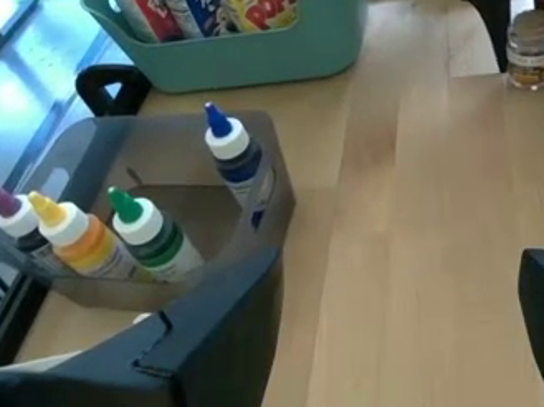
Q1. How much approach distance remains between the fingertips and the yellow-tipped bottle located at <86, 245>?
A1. 23 cm.

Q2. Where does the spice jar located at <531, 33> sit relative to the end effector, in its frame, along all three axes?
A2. Right 14 cm, up 2 cm, forward 36 cm.

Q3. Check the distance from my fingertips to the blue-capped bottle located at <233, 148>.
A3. 28 cm.

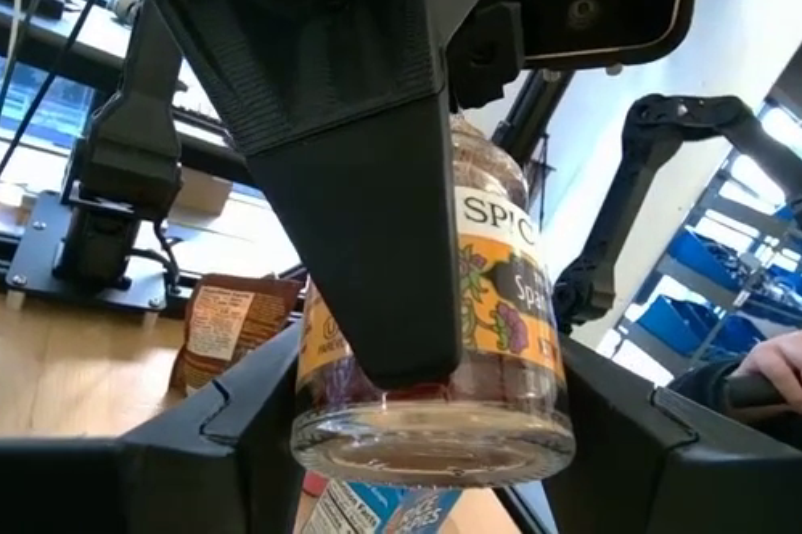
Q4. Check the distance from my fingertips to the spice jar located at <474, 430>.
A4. 4 cm.

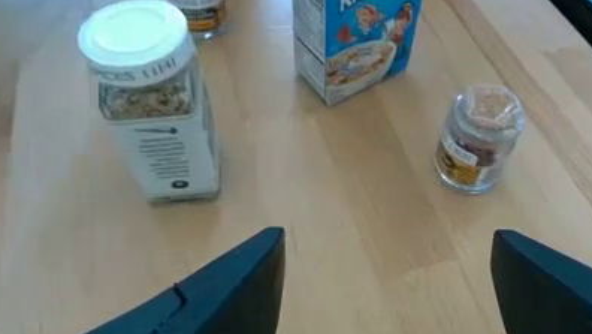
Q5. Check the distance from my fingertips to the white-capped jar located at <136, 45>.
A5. 15 cm.

